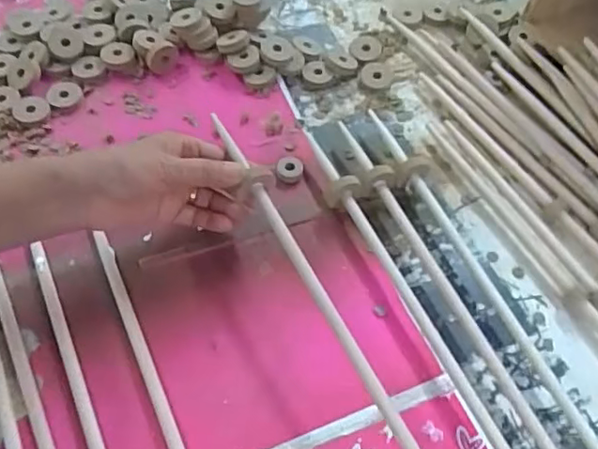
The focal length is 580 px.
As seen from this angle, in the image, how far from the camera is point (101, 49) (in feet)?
2.047

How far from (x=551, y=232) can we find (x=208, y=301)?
12.39 inches

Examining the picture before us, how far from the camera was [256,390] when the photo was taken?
0.447 m

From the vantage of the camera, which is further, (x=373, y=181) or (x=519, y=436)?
(x=373, y=181)

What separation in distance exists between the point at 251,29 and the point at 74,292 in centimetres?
34.4

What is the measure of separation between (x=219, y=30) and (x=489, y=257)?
373 mm

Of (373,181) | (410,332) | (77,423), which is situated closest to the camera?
(77,423)

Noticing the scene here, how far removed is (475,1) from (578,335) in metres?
0.439

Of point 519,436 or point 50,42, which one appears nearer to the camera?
point 519,436

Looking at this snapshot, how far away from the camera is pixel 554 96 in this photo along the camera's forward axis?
59.5 cm

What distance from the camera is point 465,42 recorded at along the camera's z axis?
66.2cm

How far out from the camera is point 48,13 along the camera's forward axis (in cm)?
66.4

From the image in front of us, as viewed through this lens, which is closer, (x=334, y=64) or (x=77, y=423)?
(x=77, y=423)

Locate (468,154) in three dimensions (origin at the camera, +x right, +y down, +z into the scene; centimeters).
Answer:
(17.0, -7.0, 58.4)

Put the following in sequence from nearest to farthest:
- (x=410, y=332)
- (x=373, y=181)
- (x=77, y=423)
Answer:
(x=77, y=423) < (x=410, y=332) < (x=373, y=181)

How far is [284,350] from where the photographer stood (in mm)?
460

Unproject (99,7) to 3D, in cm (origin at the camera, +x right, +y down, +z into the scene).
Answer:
(-22.7, -24.7, 66.0)

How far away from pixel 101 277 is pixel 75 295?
0.084ft

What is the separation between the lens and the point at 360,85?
627mm

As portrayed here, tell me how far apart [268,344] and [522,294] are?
0.223 metres

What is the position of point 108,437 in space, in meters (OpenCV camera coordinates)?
(-0.138, 0.154, 0.416)

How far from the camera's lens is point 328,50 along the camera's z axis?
0.653m

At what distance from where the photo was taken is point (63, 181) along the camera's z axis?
1.348 ft
